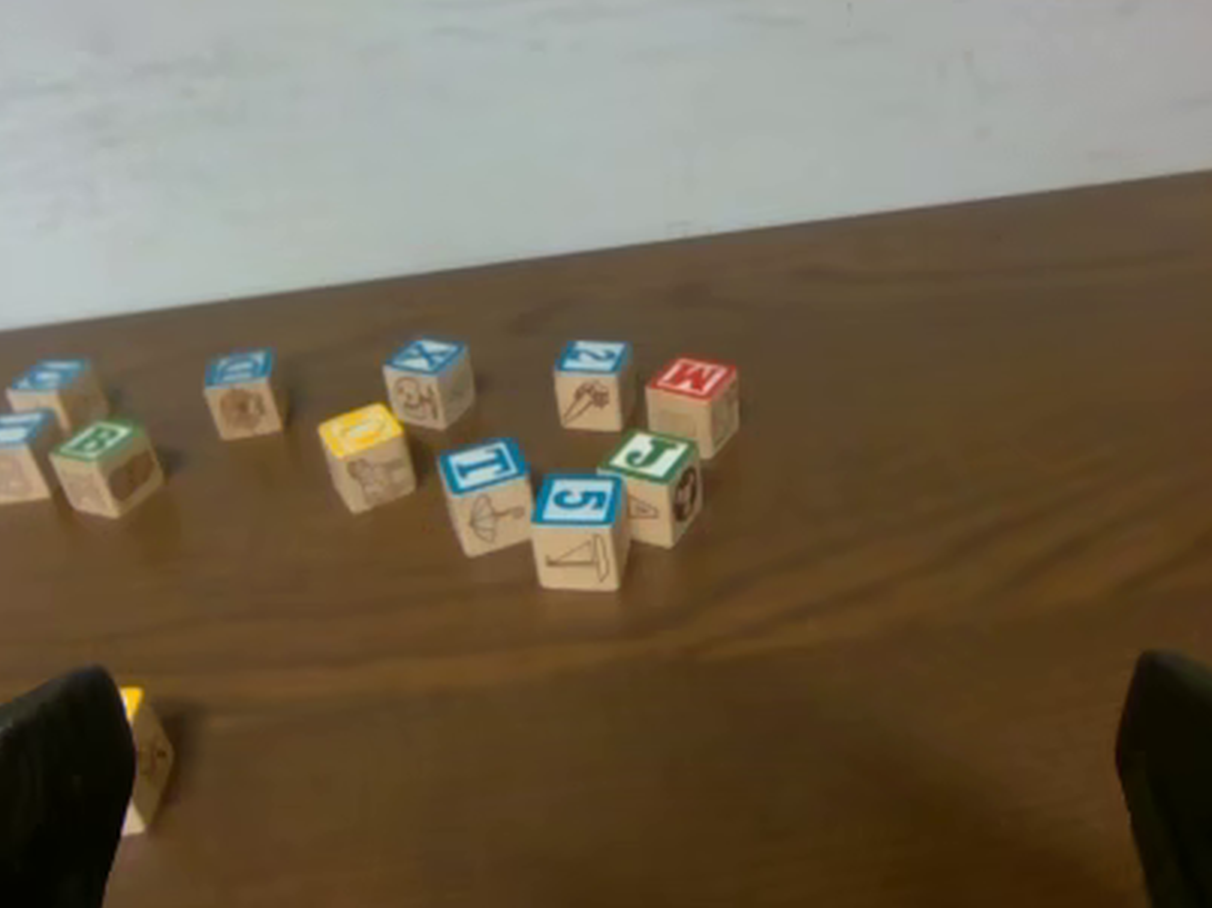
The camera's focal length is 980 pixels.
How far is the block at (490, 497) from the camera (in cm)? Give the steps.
True span ≈ 4.1 cm
Opposite edges: (477, 444), (503, 546)
Apparent span = √((503 - 477)² + (546 - 444)²) = 105 px
Distance = focal length × true span / apparent span = 980 × 4.1 / 105 = 38.3 cm
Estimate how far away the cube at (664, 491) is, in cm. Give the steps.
True span ≈ 4.1 cm
Opposite edges: (636, 432), (683, 530)
Apparent span = √((683 - 636)² + (530 - 432)²) = 109 px
Distance = focal length × true span / apparent span = 980 × 4.1 / 109 = 36.9 cm
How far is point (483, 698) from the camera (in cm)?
31.7
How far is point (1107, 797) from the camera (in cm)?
26.4
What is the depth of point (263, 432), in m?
0.470
